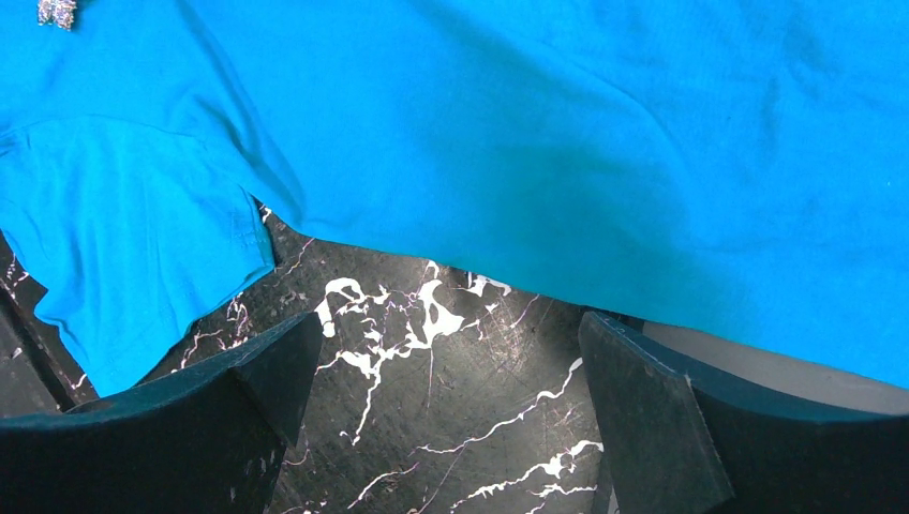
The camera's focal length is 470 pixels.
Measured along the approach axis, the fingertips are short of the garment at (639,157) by 7.1 cm.
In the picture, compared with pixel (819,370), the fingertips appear higher.
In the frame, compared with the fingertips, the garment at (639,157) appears higher.
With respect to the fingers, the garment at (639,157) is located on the right.
